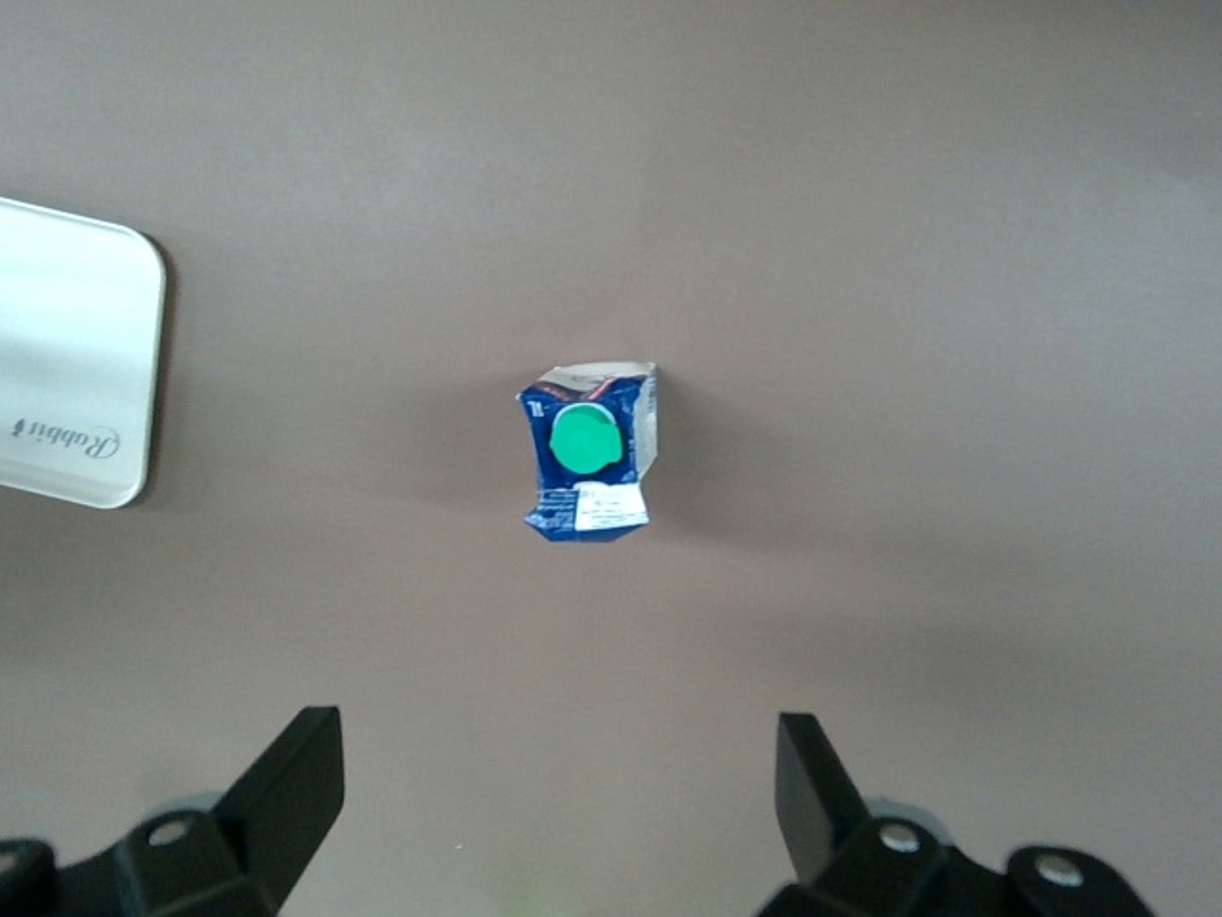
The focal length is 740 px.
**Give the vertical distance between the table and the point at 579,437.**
0.200 m

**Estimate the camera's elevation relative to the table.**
0.549 m

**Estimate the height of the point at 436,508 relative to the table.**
0.000 m

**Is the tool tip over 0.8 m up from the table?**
no

